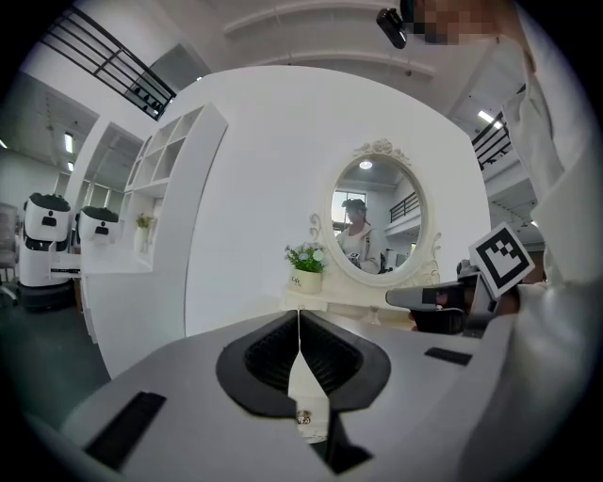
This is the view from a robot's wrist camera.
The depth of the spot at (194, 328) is 723 millimetres.
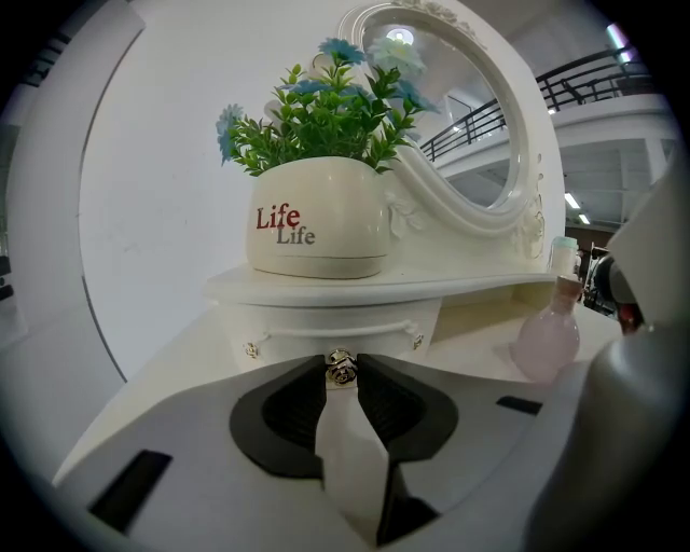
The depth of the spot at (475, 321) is 210 millimetres.
